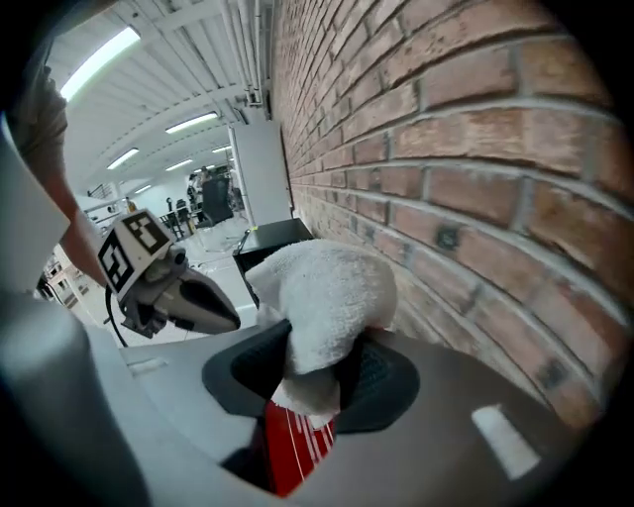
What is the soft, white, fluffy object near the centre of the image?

It appears to be a white cloth, such as a towel.

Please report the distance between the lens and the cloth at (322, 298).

The camera is 7.9cm from the cloth at (322, 298).

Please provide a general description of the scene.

The view shows an indoor workspace with a brick wall along the right side and a white ceiling fitted with bright strip lights. In the foreground, dark gripper fingers hold a white, fluffy item above a grey surface. On the left, an arm is visible near another gripper device bearing black-and-white markers, with furniture and equipment in the background.

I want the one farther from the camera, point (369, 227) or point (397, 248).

Point (369, 227) is more distant.

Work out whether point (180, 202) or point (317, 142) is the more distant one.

I think point (180, 202).

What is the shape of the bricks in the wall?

The bricks are rectangular.

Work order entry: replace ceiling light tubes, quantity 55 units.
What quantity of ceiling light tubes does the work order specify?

55 units

